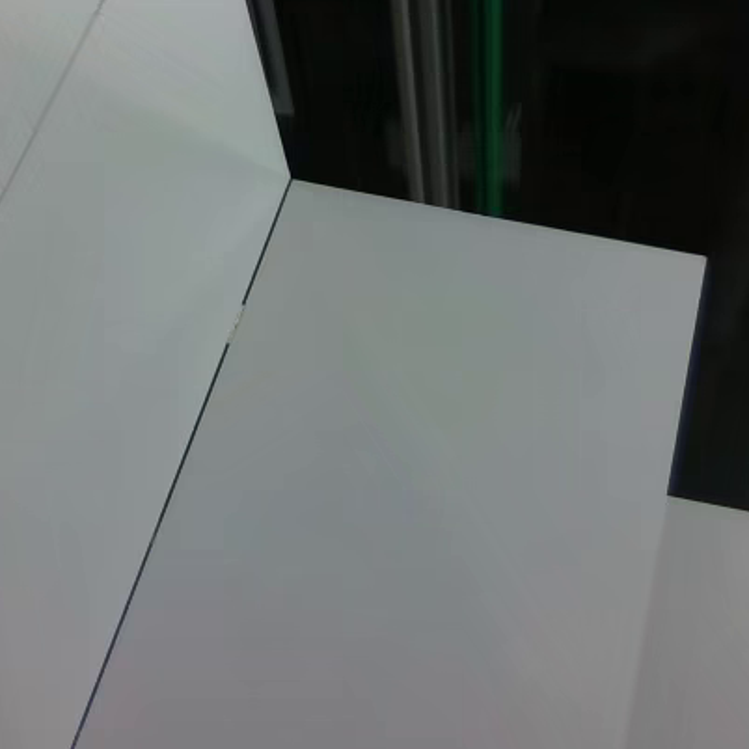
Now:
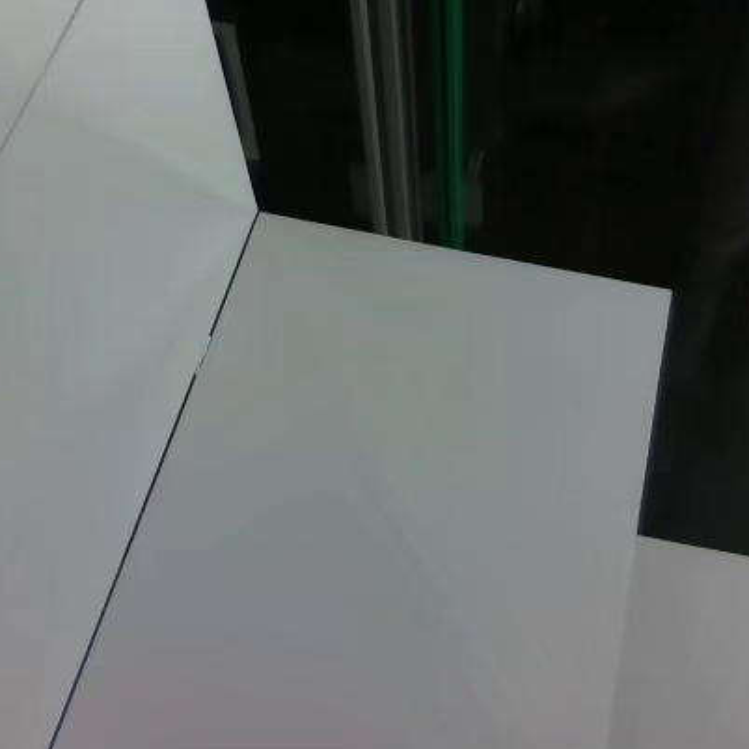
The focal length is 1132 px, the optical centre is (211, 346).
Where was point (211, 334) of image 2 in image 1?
[244, 303]
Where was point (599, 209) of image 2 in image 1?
[638, 164]
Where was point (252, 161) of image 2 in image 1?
[285, 118]
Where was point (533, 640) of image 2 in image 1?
[559, 608]
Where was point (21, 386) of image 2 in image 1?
[56, 360]
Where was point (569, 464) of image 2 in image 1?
[598, 435]
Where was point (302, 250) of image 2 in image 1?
[334, 218]
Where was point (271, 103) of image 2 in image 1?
[305, 57]
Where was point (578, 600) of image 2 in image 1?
[604, 570]
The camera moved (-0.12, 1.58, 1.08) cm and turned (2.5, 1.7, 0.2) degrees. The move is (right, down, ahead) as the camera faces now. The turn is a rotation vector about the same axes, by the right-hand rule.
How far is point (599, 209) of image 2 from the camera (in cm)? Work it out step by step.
In image 1: (638, 164)
Lens distortion: small
With the camera's turn undone = (638, 164) rotated by (-2.5, -1.7, -0.2) degrees = (597, 215)
Shift in y = 215 - 209 = 6 px, too small to triangulate
Estimated depth ≈ 339.9 cm
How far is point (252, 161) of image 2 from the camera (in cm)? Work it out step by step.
In image 1: (285, 118)
Lens distortion: small
With the camera's turn undone = (285, 118) rotated by (-2.5, -1.7, -0.2) degrees = (250, 169)
Shift in y = 169 - 161 = 8 px, too small to triangulate
Estimated depth ≈ 334.5 cm
